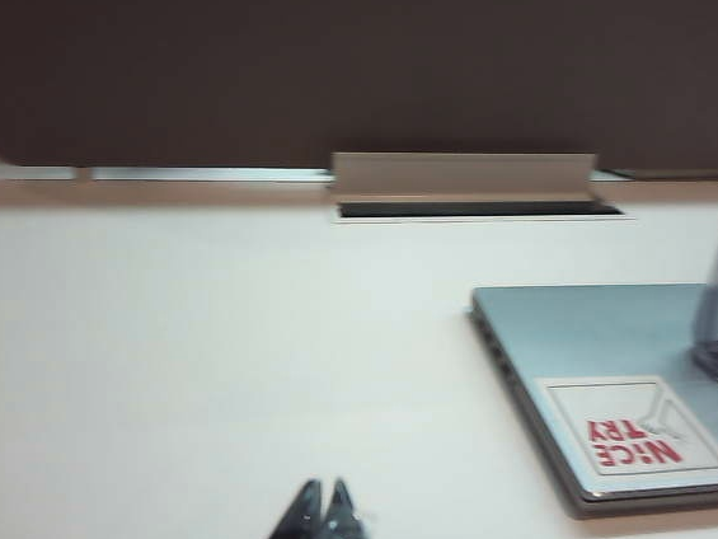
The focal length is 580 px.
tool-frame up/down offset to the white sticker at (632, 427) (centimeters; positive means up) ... -17.5
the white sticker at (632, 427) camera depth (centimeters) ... 35.2
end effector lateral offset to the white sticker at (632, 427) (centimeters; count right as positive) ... 15.9
